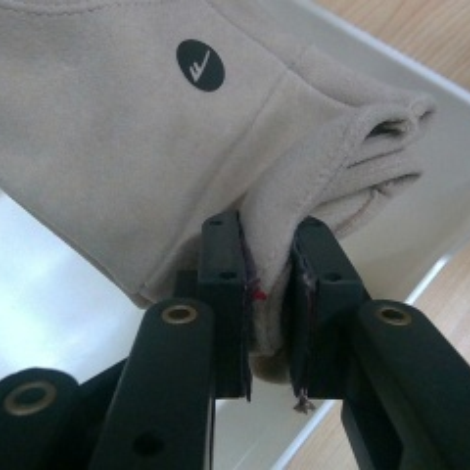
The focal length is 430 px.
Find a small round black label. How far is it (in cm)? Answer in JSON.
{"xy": [198, 61], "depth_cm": 13.9}
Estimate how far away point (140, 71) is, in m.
0.132
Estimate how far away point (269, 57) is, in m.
0.141
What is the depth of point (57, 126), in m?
0.123
